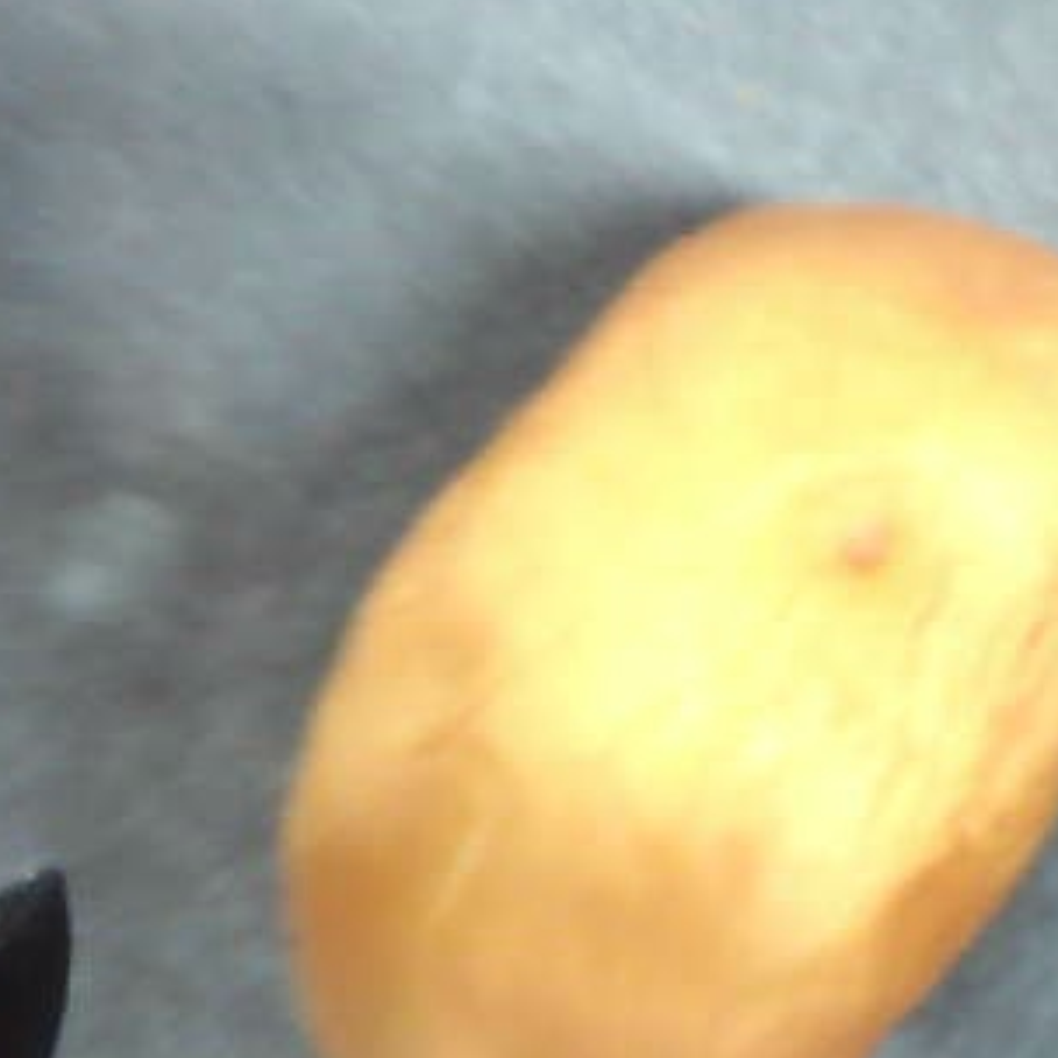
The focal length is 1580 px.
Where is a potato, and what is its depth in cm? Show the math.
Pixel: (703, 724)
Opposite edges: (445, 490), (990, 914)
Span in the image = sqrt((990 - 445)^2 + (914 - 490)^2) = 691 px
Actual span: about 5.6 cm
Depth = focal length * actual span / span in the image = 1580 * 5.6 / 691 = 12.8 cm
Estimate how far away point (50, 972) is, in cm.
12.7
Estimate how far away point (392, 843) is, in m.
0.12
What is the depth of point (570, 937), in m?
0.12
